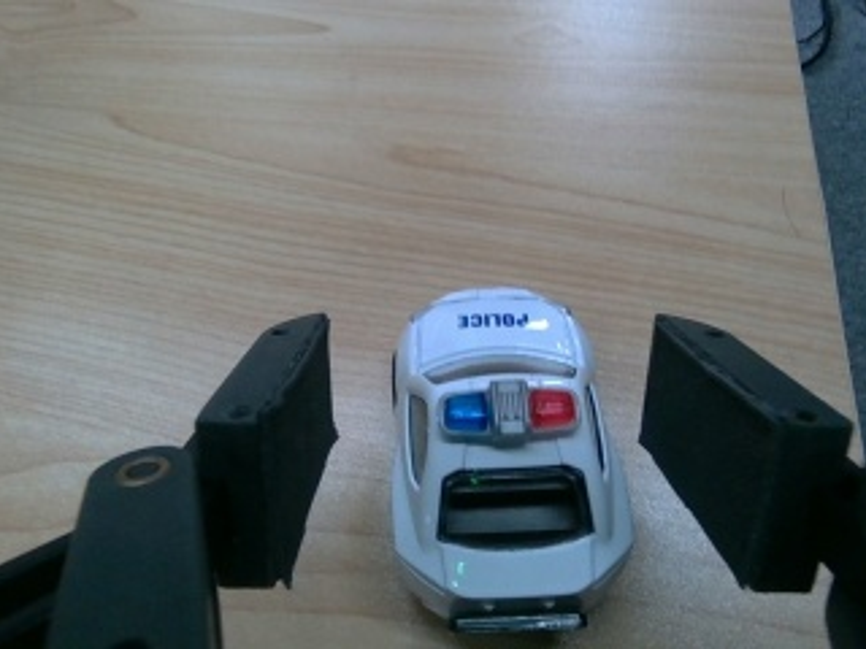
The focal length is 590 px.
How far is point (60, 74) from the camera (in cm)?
19.4
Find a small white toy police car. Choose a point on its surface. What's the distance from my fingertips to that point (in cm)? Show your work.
Where the fingertips would meet: pixel (483, 369), depth ≈ 11.2 cm
Small white toy police car: pixel (507, 479), depth ≈ 9.3 cm
Ahead = object depth - fingertip depth = 9.3 - 11.2 = -1.9 cm
Right of the fingertips ≈ 0.2 cm
Down from the fingertips ≈ 1.6 cm
Total distance = √(ahead² + right² + down²) = √((-1.9)² + 0.2² + 1.6²) = 2.5 cm
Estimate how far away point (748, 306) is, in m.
0.141
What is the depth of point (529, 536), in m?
0.092
